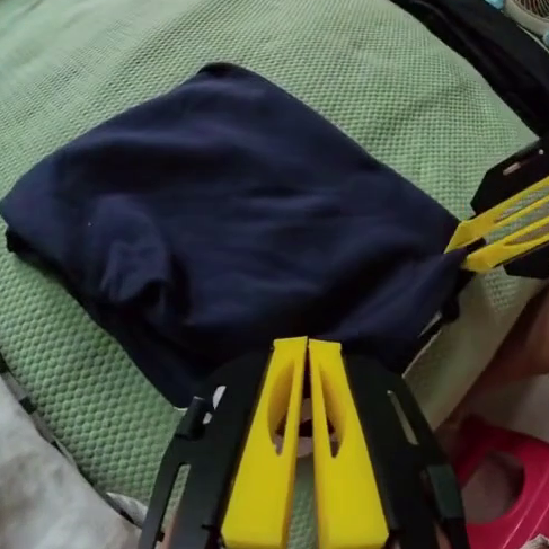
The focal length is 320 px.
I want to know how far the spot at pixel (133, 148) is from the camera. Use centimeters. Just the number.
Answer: 23.3
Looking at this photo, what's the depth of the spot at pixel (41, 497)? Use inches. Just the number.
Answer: 5.1
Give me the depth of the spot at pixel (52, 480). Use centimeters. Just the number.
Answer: 13.8
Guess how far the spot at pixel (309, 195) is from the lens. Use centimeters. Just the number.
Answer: 24.4
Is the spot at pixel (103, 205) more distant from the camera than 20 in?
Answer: no
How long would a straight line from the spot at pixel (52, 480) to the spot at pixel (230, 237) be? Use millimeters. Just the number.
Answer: 199
